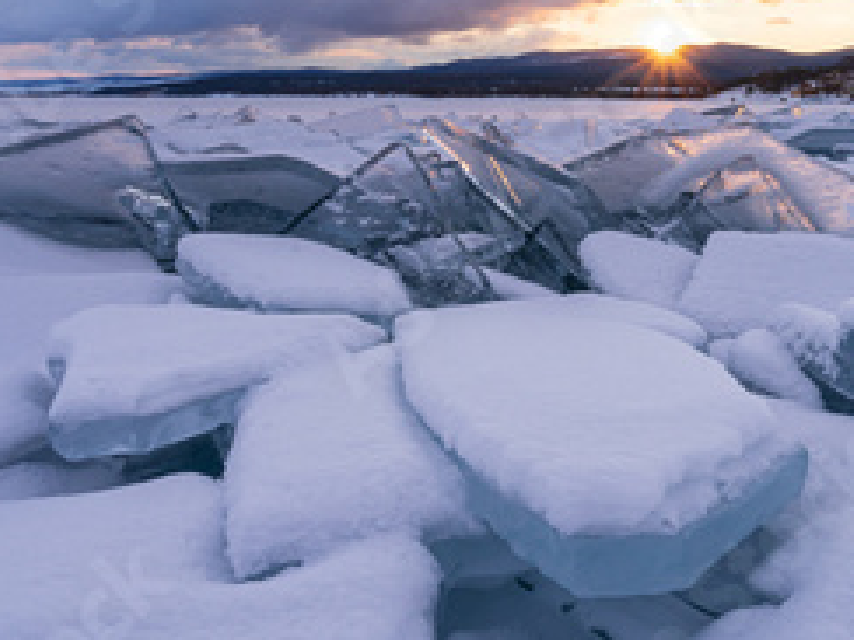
Question: Any idea how far the spot at column 390, row 487 is from the ice shard at column 596, row 442 (meters)? Round it. Tell me briefly.
Answer: ~0.3 m

Question: The ice shard at column 596, row 442: more than 0.6 m from the lens or not?
Answer: Yes.

Question: What's the depth of the spot at column 593, row 536 in this frame (meters)? Round it. Tell me briefly.
Answer: Roughly 1.3 m.

Question: What's the distance between the spot at column 593, row 536 and the spot at column 330, row 543 (meters)? Round it. Tell me briefly.
Answer: roughly 0.4 m

Question: Checking: how far is the spot at column 330, row 543 from my camera right now (meters)? Round it. Answer in a sentence.
Answer: That's 1.4 m.

